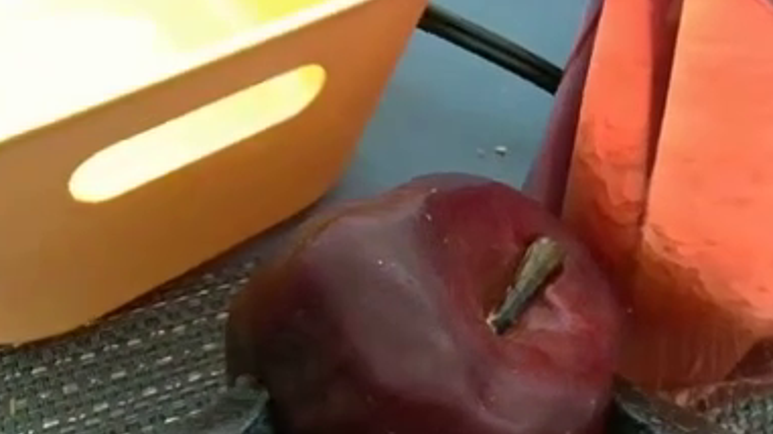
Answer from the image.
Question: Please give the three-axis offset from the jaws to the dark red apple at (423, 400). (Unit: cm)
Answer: 0.3 cm left, 1.4 cm up, 2.1 cm back

